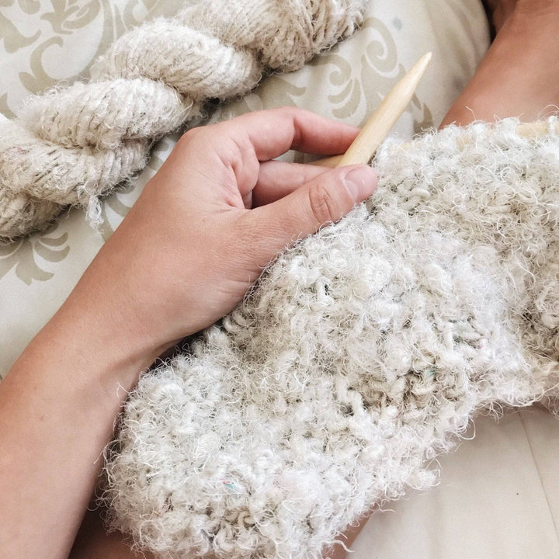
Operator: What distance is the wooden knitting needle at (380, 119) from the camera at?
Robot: That's 37.9 cm.
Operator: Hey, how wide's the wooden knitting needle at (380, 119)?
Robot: Probably around 1.1 cm.
